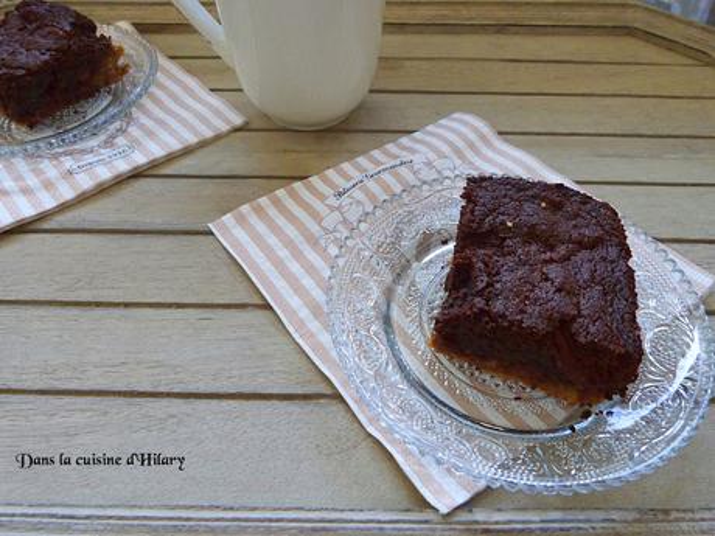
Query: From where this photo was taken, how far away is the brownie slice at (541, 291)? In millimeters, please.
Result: 328 millimeters
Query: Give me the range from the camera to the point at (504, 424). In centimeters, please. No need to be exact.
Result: 32 centimeters
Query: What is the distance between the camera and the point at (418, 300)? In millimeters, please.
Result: 358 millimeters
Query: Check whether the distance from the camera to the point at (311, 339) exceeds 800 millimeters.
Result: no
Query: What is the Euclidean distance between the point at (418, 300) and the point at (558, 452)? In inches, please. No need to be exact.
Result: 3 inches
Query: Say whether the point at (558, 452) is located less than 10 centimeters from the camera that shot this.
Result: no
